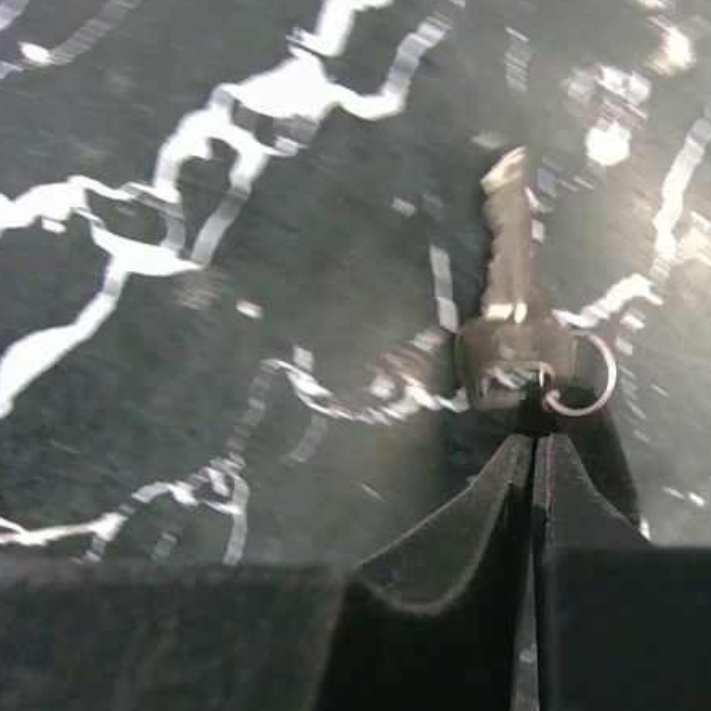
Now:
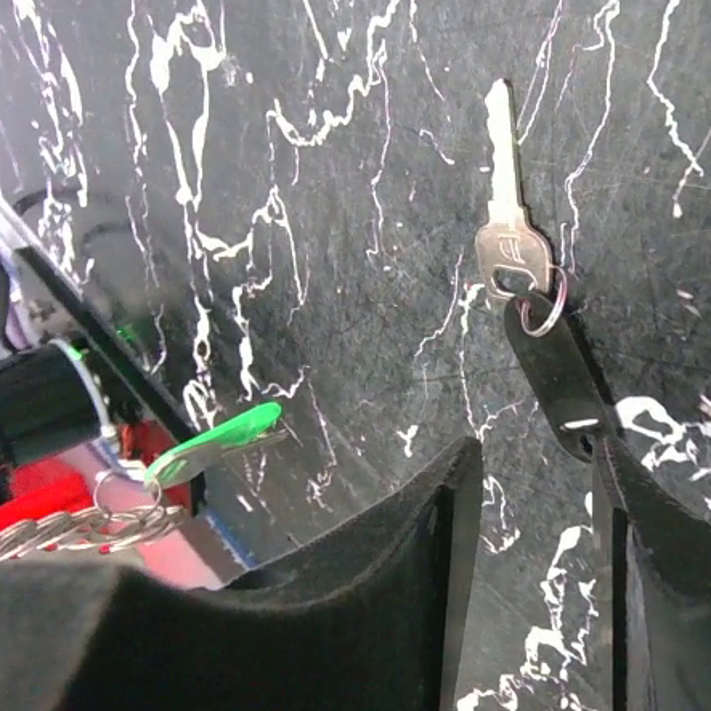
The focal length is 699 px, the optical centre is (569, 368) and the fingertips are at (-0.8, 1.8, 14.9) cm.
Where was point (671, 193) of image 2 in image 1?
out of view
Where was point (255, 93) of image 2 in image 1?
[254, 332]
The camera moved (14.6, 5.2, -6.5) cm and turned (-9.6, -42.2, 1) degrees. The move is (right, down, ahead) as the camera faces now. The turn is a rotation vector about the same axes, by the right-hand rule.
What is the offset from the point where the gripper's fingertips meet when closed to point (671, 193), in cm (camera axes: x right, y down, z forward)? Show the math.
Same point in image 1: out of view, so can't triangulate
Depth by eye ≈ 14.1 cm
Right of the camera = (x − centre x) × depth / focal length = (671 − 569) × 14.1 / 699 = 2.1 cm
Down from the camera = (y − centre y) × depth / focal length = (193 − 368) × 14.1 / 699 = -3.5 cm
From the fingertips = (right, down, depth) − fingertips = (2.1, -3.5, 14.1) − (-0.8, 1.8, 14.9) = (2.9, -5.3, -0.8) cm
Between the fingers? no
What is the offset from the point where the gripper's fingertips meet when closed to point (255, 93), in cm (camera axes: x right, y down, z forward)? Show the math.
Same point in image 1: (254, 332)
Lens distortion: small
Without the rotation = (254, 332) rotated by (9.6, 42.2, -1) degrees = (794, 212)
Disparity in x = 794 − 255 = 539 px
Pixels from centre = 794 − 569 = 225 px
Depth = (focal length × move right − pixels from centre × move ahead) / disparity = (699 × 14.6 − 225 × (-6.5)) / 539 = (10205.4 − (-1462.5)) / 539 = 11667.9 / 539 = 21.6 cm
Right of the camera = (x − centre x) × depth / focal length = (255 − 569) × 21.6 / 699 = -9.7 cm
Down from the camera = (y − centre y) × depth / focal length = (93 − 368) × 21.6 / 699 = -8.5 cm
From the fingertips = (right, down, depth) − fingertips = (-9.7, -8.5, 21.6) − (-0.8, 1.8, 14.9) = (-8.9, -10.3, 6.7) cm
Between the fingers? no
